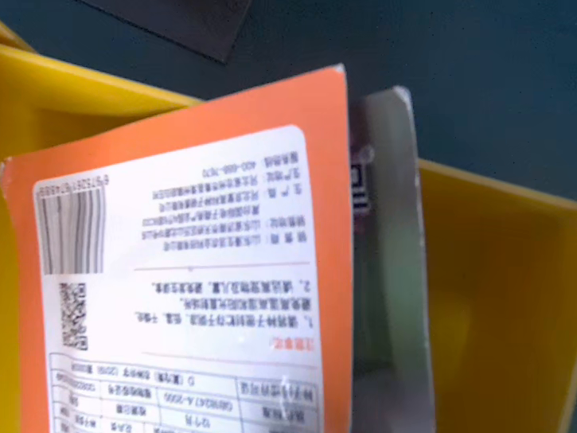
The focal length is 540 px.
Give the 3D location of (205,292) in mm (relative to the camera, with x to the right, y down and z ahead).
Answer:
(-18, 16, 117)

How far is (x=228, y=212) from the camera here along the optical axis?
11.5 centimetres

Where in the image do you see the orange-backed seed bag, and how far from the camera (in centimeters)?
[191, 295], 11.9 centimeters

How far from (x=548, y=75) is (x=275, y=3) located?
0.172 m

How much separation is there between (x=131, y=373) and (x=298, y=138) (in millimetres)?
65

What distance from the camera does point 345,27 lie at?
343 mm

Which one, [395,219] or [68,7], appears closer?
[395,219]

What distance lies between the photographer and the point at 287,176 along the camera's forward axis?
0.109 m

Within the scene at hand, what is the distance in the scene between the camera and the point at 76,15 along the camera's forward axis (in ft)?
1.192

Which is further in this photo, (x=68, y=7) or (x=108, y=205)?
(x=68, y=7)

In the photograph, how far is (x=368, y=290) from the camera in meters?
0.107

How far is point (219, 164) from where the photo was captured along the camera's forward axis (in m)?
0.117

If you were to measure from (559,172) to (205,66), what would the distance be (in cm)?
22.4

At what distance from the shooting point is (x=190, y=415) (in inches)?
4.52

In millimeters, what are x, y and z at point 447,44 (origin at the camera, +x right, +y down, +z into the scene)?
(97, -98, 335)

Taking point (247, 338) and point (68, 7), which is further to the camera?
point (68, 7)

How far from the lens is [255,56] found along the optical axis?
34.7 cm

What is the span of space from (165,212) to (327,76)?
0.047m
